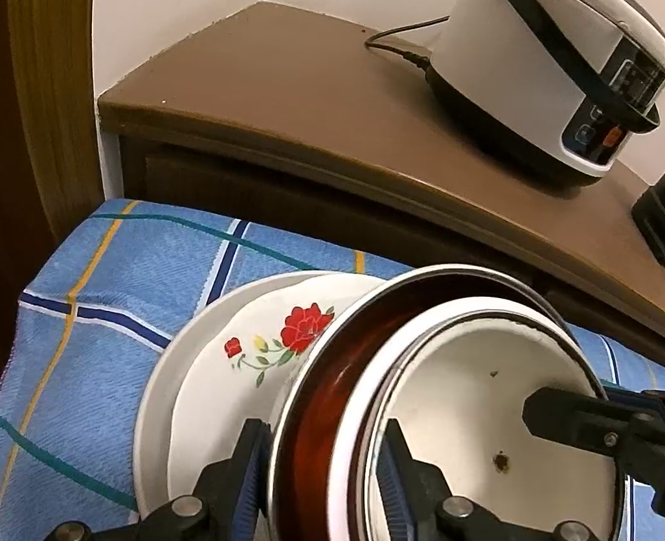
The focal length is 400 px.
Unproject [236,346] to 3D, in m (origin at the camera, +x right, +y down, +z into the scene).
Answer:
(-0.040, 0.031, 0.158)

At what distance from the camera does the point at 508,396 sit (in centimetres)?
13.6

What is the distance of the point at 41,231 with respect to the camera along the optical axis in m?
0.22

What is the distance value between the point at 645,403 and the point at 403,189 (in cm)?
19.5

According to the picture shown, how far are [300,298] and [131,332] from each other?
0.09 metres

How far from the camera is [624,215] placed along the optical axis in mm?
393

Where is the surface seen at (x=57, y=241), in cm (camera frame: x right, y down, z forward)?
(-18.8, -2.7, 22.8)

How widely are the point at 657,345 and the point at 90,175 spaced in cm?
55.2

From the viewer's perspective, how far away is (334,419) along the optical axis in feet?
0.30

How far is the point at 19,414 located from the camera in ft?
0.49

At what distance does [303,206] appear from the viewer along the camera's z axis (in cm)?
28.6

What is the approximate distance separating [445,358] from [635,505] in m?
0.25

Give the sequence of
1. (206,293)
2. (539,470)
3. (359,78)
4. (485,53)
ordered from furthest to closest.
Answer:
1. (359,78)
2. (485,53)
3. (206,293)
4. (539,470)

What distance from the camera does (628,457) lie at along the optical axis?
0.09 m

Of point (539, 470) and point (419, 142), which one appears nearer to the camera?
point (539, 470)

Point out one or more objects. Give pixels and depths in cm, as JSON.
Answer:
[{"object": "nested bowls", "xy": [444, 452], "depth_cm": 13.7}, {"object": "floral plates", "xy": [217, 394], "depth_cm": 14.4}]

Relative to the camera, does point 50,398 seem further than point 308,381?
Yes

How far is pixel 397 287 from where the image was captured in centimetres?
11.5
